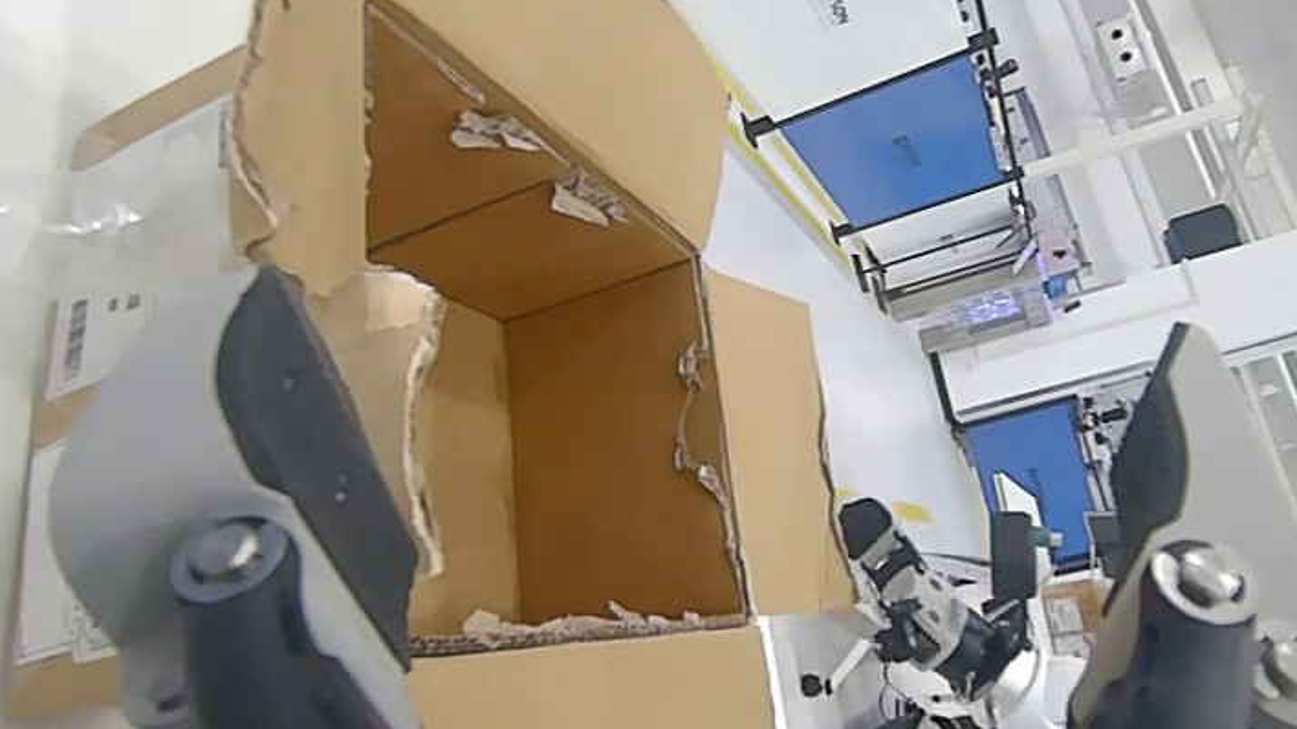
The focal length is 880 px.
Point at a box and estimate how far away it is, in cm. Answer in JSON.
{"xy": [475, 147], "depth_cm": 43.2}
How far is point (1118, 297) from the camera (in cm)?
647.1
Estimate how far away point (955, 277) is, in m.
5.81
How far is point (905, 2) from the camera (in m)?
3.27
